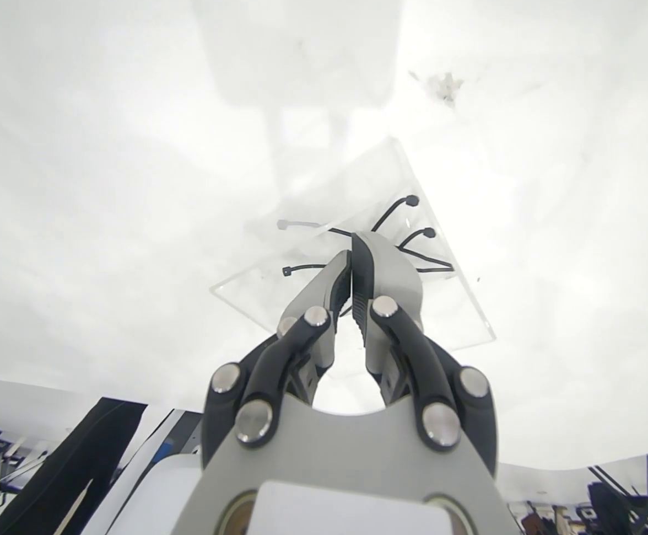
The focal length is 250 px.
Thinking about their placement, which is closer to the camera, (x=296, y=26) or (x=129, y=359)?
(x=296, y=26)

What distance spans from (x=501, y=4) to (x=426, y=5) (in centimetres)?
2.3

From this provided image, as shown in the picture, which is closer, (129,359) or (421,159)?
(421,159)

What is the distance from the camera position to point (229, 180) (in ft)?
0.39

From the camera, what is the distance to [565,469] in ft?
1.16

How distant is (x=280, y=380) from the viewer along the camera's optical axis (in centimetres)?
7.2

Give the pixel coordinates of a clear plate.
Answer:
(463, 306)

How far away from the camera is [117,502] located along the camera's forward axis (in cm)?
37.9

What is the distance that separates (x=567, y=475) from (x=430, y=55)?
383.1cm

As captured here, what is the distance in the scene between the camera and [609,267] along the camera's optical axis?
0.12 metres

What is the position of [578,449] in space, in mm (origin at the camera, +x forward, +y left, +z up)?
(297, -323, -229)

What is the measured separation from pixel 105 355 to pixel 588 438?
52.1cm

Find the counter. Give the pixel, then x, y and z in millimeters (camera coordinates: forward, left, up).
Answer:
[113,141], at (115, 92, 56)

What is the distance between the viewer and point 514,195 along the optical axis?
0.10 metres

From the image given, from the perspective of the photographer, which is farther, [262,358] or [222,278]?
[222,278]

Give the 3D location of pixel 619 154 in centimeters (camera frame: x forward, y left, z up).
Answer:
(8.3, -11.9, 4.6)

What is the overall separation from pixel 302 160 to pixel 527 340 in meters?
0.20

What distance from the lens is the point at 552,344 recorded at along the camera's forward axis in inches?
6.58

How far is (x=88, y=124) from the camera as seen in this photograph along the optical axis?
0.11 meters
